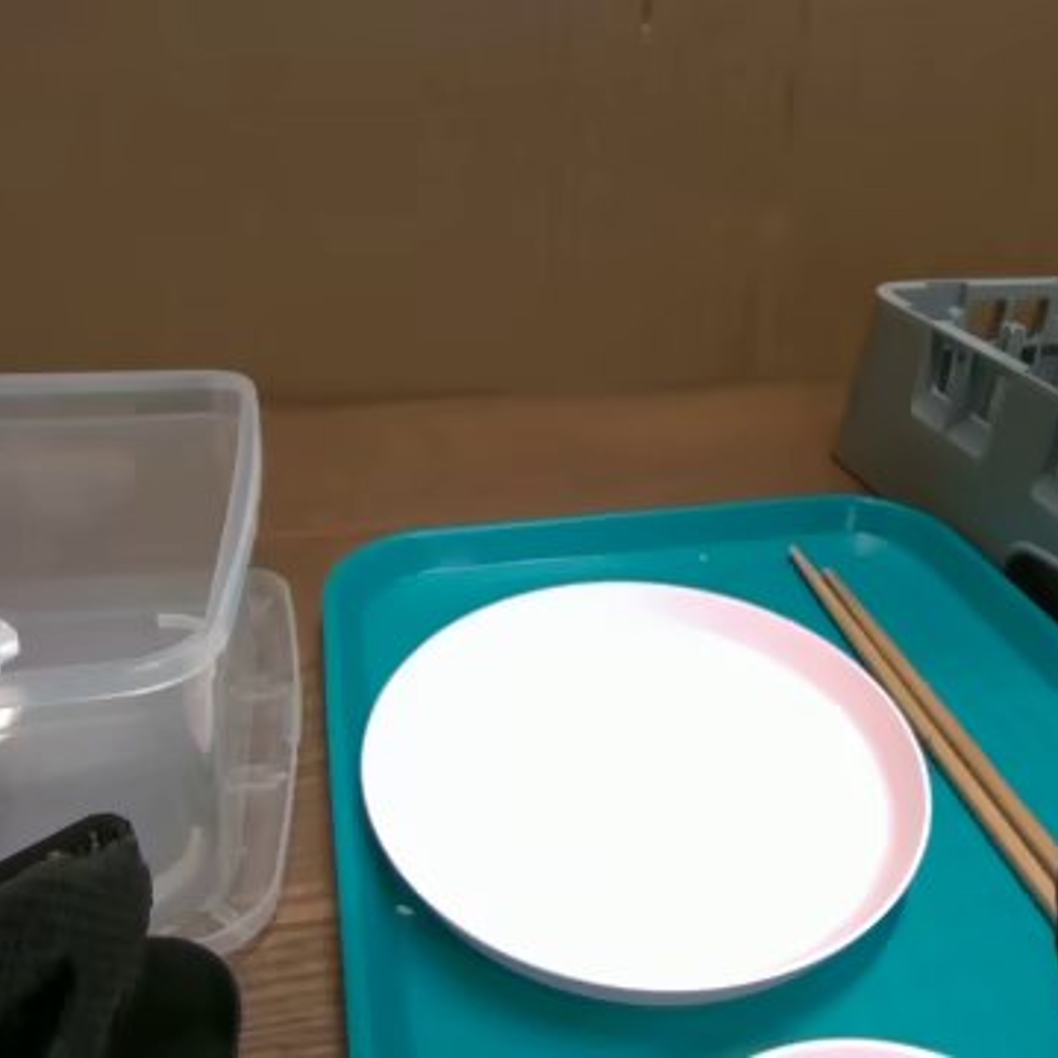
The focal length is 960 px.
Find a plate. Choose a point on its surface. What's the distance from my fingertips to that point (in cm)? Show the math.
Where the fingertips would meet: pixel (598, 870), depth ≈ 9.5 cm
Plate: pixel (648, 794), depth ≈ 32.3 cm
Ahead = object depth − fingertip depth = 32.3 − 9.5 = 22.8 cm
Right of the fingertips ≈ 1.4 cm
Down from the fingertips ≈ 5.5 cm
Total distance = √(ahead² + right² + down²) = √(22.8² + 1.4² + 5.5²) = 23.5 cm
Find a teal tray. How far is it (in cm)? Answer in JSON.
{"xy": [947, 980], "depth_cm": 27.4}
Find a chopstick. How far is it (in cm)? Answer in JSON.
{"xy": [1006, 821], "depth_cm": 32.3}
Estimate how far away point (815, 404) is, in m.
0.650
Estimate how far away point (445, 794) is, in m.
0.313
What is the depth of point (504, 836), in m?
0.303
